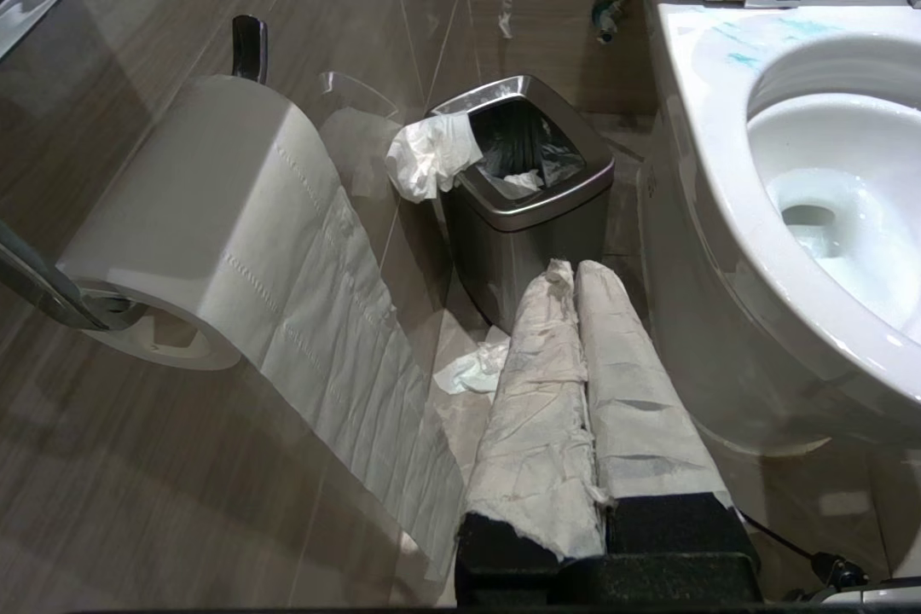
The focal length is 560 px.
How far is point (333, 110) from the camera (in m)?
0.484
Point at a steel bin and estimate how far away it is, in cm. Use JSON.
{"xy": [527, 205], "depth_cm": 62.8}
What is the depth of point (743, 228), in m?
0.439
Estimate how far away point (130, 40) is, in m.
0.261
